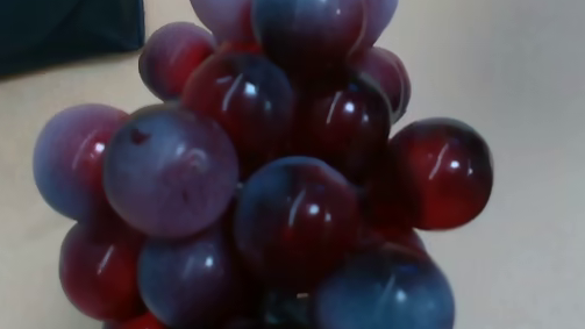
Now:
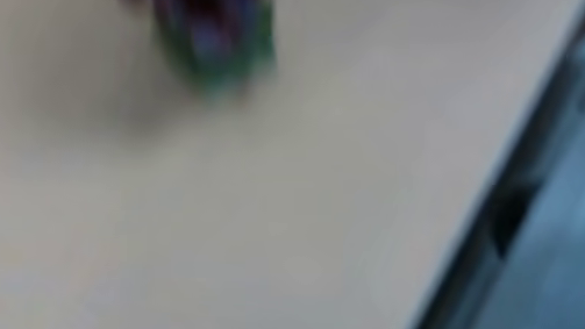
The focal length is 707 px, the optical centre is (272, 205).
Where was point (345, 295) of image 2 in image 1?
out of view
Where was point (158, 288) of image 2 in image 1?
out of view
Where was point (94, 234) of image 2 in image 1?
out of view
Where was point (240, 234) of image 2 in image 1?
out of view
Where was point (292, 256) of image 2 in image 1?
out of view
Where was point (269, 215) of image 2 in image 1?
out of view
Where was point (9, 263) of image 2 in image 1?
out of view
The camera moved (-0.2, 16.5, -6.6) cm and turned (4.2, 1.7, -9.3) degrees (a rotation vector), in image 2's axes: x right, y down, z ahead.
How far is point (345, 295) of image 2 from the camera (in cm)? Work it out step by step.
Same point in image 1: out of view, so can't triangulate
Estimated depth ≈ 38.7 cm
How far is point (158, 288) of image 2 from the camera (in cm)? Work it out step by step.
Same point in image 1: out of view, so can't triangulate
Estimated depth ≈ 39.2 cm
